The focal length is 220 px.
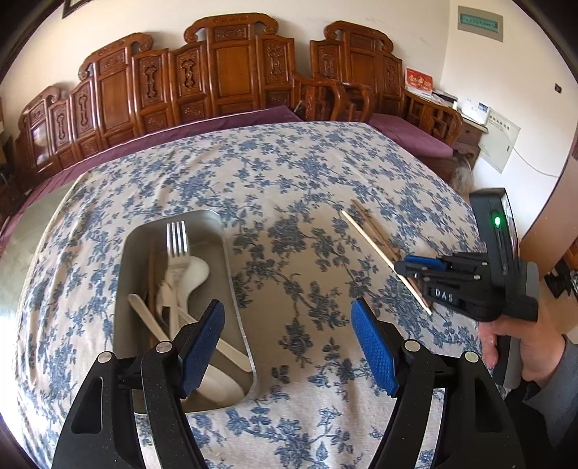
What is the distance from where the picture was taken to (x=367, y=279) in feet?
0.831

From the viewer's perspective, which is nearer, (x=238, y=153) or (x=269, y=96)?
(x=238, y=153)

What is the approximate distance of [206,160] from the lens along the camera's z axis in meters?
0.440

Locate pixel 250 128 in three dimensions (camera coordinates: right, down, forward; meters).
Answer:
(-0.108, -0.335, 0.570)

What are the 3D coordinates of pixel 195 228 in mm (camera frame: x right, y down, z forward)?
(-116, -21, 259)

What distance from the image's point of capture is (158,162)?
0.446 m

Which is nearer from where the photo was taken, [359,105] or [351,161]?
[351,161]

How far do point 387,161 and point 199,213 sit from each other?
442 mm

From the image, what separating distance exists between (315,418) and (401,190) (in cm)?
40.7

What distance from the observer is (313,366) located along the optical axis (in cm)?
18.7

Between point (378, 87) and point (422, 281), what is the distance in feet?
4.973

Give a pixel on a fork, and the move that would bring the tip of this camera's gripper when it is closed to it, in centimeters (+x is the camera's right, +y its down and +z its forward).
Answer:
(177,242), offset (-12.3, -3.8, 9.5)

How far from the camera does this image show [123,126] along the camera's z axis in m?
0.865

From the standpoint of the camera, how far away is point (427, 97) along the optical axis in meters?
1.150

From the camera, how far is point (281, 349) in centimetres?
19.8

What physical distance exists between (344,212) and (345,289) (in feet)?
0.439

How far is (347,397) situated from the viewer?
0.541 feet

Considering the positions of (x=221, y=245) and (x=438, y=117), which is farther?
(x=438, y=117)
